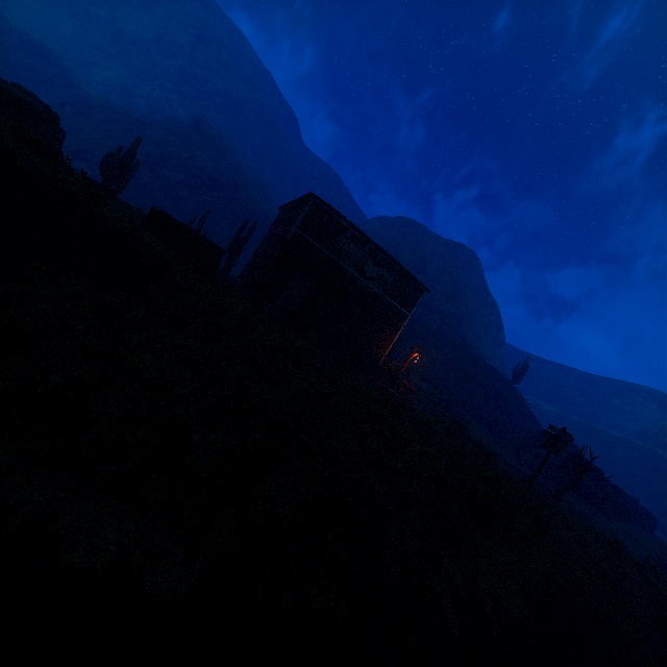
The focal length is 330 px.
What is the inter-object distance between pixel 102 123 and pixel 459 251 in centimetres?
6165

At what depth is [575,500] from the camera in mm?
23641

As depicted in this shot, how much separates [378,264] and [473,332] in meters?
35.9

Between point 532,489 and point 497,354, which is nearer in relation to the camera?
point 532,489

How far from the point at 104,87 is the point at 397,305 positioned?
259 ft

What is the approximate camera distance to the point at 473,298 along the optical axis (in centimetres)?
5741

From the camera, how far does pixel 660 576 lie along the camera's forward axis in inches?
600

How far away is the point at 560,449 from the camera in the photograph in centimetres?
1692

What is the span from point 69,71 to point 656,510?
10994 cm

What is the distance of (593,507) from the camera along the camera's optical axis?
24438mm

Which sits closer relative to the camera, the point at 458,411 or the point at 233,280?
the point at 233,280

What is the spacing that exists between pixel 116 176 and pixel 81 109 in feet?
131

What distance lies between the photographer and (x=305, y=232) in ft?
63.4

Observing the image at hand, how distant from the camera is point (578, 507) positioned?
21938 millimetres

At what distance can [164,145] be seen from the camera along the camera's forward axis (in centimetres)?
4525

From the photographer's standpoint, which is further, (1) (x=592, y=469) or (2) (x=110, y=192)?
(1) (x=592, y=469)

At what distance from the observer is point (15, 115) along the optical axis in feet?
43.4

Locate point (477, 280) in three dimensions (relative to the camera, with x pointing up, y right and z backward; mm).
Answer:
(9957, 27308, -63094)

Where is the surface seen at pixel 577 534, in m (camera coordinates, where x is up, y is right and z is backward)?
(-8.00, 9.74, -13.30)

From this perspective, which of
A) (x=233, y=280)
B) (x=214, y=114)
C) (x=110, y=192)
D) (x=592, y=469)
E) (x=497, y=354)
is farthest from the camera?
(x=214, y=114)

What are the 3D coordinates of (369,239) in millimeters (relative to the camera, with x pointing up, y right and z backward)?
(6054, 2308, -21406)

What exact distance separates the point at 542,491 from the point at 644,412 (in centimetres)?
8126

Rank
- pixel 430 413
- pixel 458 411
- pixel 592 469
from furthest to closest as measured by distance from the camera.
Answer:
pixel 458 411, pixel 430 413, pixel 592 469
